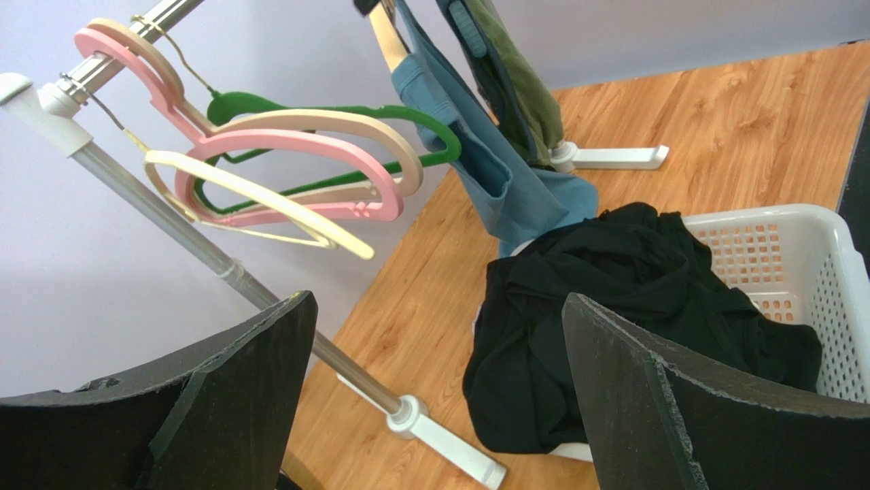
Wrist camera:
To line the gripper up with the clothes rail at column 46, row 106, it needs to move 0.303 metres to the left.
From the fingertips, the distance to the black cloth at column 627, row 257 comes to 0.357 metres.
The along-axis distance from the fingertips to the clothes rail at column 46, row 106 works out to 0.214 metres.
